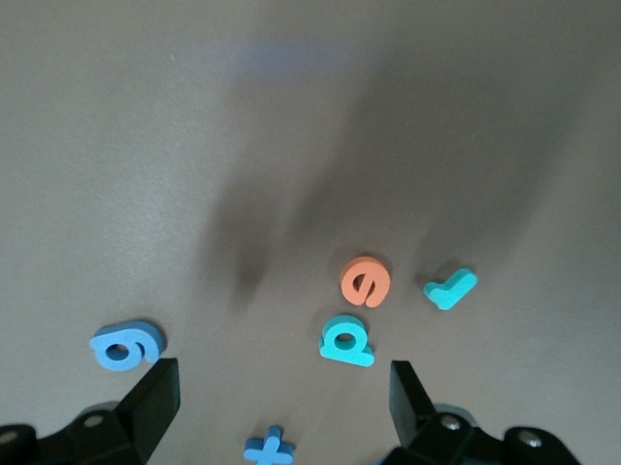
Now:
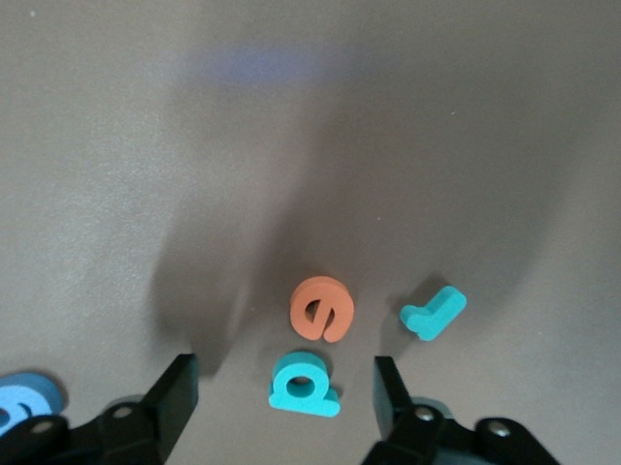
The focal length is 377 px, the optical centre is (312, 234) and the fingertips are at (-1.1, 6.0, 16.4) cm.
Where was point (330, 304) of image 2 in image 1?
[372, 278]
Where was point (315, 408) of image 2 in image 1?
[355, 359]
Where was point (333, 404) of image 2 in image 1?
[369, 356]
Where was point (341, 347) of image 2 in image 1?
[378, 311]
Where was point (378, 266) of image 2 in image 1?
[410, 250]
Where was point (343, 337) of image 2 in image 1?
[380, 304]
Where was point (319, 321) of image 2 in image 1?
[363, 290]
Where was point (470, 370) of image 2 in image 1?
[476, 336]
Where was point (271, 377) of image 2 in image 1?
[323, 333]
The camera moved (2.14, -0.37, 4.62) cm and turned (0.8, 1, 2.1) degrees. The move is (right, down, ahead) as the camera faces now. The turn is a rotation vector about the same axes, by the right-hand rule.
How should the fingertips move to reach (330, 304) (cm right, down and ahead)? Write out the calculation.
Same point in image 1: (372, 278)
Lens distortion: small
Corrected for the turn = (372, 278) rotated by (-0.8, -1, -2.1) degrees = (367, 281)
Shift in x = 367 - 330 = 37 px
Pixels from centre = 367 - 312 = 55 px
Depth = (focal length · move right - pixels from centre · move ahead) / shift = (377 · 2.14 - 55 · 4.62) / 37 = (806.78 - 254.1) / 37 = 552.68 / 37 = 14.9 cm
Right of the camera = (x - centre x) · depth / focal length = (330 - 312) · 14.9 / 377 = 0.7 cm
Down from the camera = (y - centre y) · depth / focal length = (304 - 234) · 14.9 / 377 = 2.8 cm
Offset = (right, down, depth) - fingertips = (0.7, 2.8, 14.9) - (-1.1, 6.0, 16.4) = (1.8, -3.2, -1.5) cm
Between the fingers? no
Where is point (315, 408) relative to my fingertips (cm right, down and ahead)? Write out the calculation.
Same point in image 1: (355, 359)
Lens distortion: small
Corrected for the turn = (355, 359) rotated by (-0.8, -1, -2.1) degrees = (353, 363)
Shift in y = 363 - 408 = -45 px
Pixels from centre = 363 - 234 = 129 px
Depth = (focal length · move down - pixels from centre · move ahead) / shift = (377 · (-0.37) - 129 · 4.62) / (-45) = (-139.49 - 595.98) / (-45) = -735.47 / (-45) = 16.3 cm
Right of the camera = (x - centre x) · depth / focal length = (315 - 312) · 16.3 / 377 = 0.1 cm
Down from the camera = (y - centre y) · depth / focal length = (408 - 234) · 16.3 / 377 = 7.5 cm
Offset = (right, down, depth) - fingertips = (0.1, 7.5, 16.3) - (-1.1, 6.0, 16.4) = (1.2, 1.5, -0.1) cm
Between the fingers? maybe
